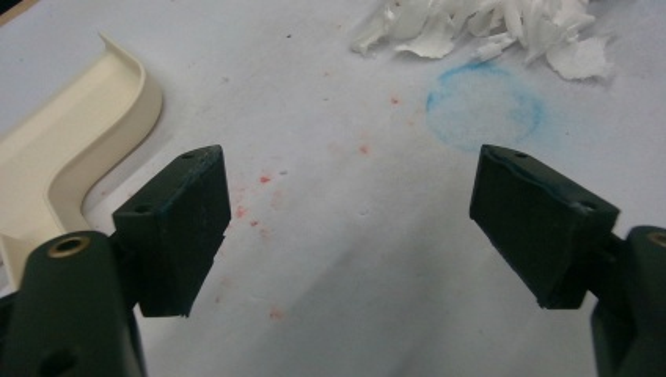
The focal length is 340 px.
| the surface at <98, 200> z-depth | 170 mm |
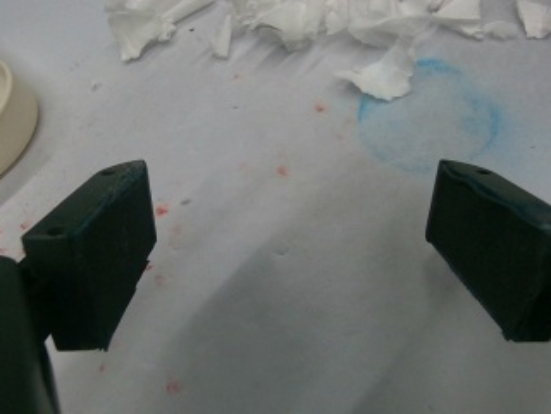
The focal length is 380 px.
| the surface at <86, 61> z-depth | 186 mm |
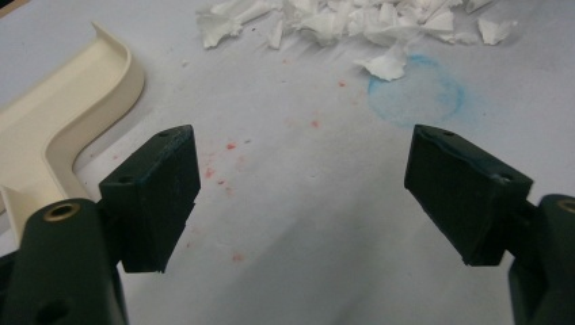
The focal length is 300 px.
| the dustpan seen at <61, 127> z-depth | 160 mm |
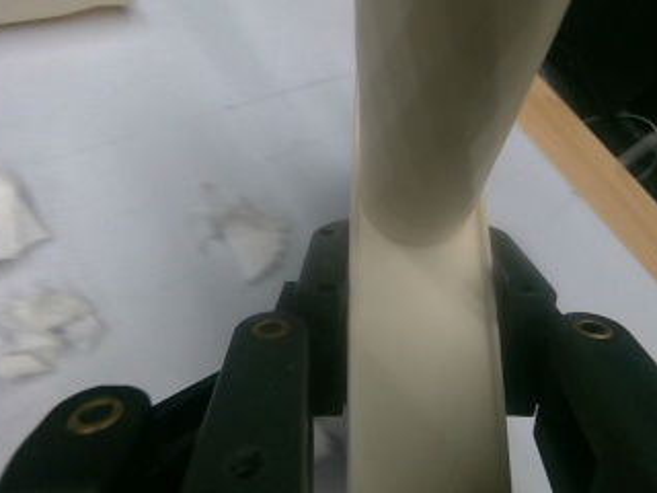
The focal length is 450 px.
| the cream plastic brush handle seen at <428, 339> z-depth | 80 mm |
